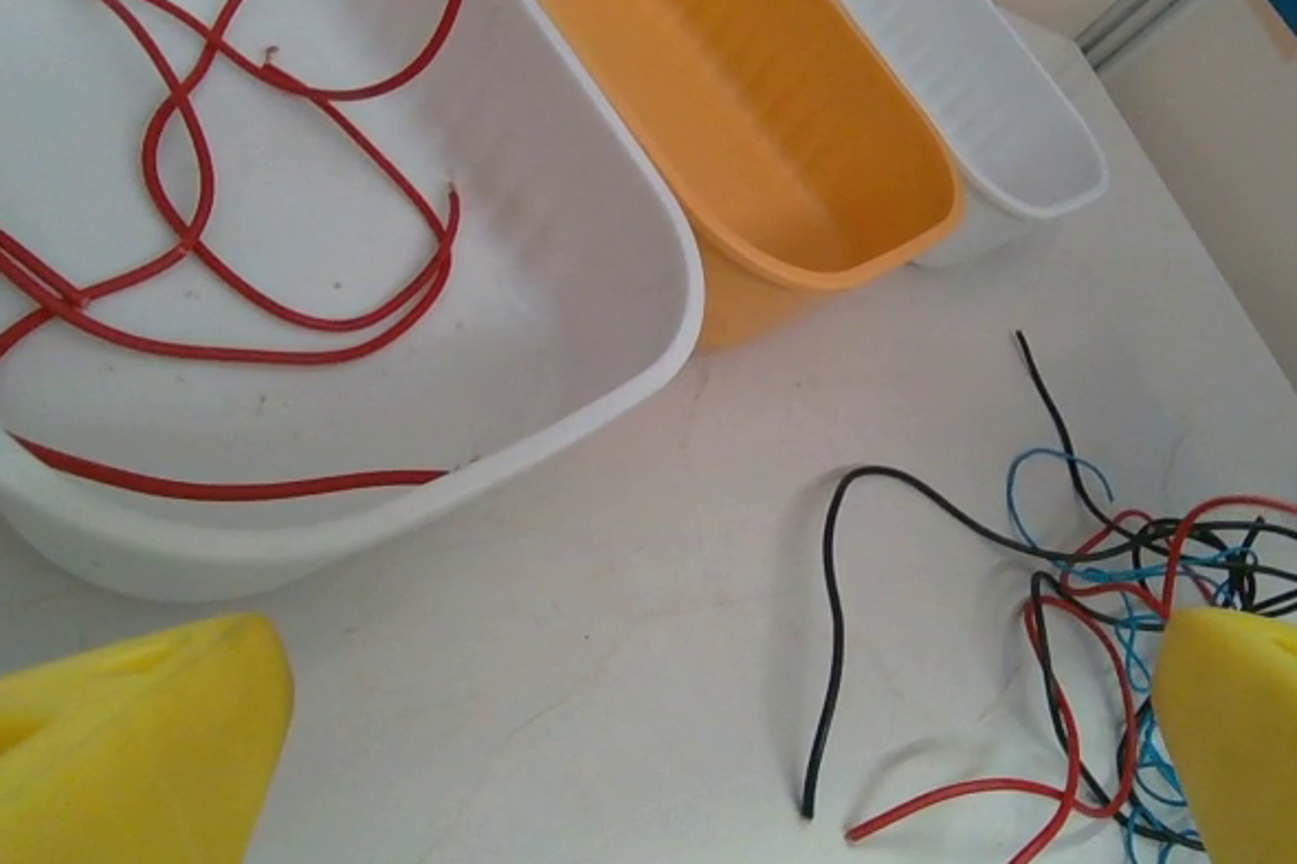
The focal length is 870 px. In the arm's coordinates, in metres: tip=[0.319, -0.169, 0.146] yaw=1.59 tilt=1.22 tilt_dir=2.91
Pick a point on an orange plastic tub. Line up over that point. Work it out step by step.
Orange plastic tub: pixel (803, 161)
Going straight down, the gripper lands at: (367, 840)
Gap right in the picture ≈ 0.121 m
Gap up in the picture ≈ 0.275 m
Picture right, in the arm's axes = (cos(yaw), sin(yaw)) = (cos(1.59), sin(1.59)) = (-0.019, 1.000)
Picture up, in the arm's axes = (-sin(yaw), cos(yaw)) = (-1.000, -0.019)
Move = gap right × picture right + gap up × picture up = 0.121 × (-0.019, 1.000) + 0.275 × (-1.000, -0.019) = (-0.277, 0.116) m
New position = tip + move = (0.319, -0.169) + (-0.277, 0.116) = (0.042, -0.053) m
Distance to move = √((-0.277)² + 0.116²) = 0.300 m
Already lined up (within 0.02 m)? 0.300 ≥ 0.02, so no
